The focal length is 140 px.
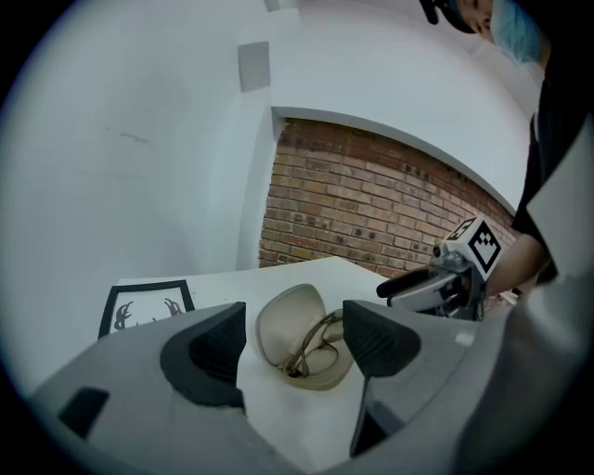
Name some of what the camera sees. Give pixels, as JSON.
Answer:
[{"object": "case", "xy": [299, 338]}]

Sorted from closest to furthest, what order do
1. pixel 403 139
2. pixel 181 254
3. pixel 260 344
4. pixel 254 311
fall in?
pixel 260 344
pixel 254 311
pixel 181 254
pixel 403 139

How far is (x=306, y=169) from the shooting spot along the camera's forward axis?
683mm

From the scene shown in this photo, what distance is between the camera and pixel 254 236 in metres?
0.710

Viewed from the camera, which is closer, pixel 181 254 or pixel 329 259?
pixel 181 254

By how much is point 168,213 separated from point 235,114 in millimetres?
508

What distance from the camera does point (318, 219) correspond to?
0.710m

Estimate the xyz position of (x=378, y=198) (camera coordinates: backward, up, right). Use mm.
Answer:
(-659, 190, 423)

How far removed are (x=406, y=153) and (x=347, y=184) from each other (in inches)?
16.01

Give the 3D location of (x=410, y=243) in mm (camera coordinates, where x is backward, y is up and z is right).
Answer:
(-664, -46, 641)

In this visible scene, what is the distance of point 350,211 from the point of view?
2.249ft

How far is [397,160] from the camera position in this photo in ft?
2.008

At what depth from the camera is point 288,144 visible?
2.207ft

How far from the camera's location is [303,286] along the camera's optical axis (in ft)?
0.817

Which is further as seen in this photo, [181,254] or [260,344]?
[181,254]

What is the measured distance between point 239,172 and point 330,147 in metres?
0.472

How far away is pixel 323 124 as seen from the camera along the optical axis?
633mm

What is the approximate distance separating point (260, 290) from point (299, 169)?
2.020ft
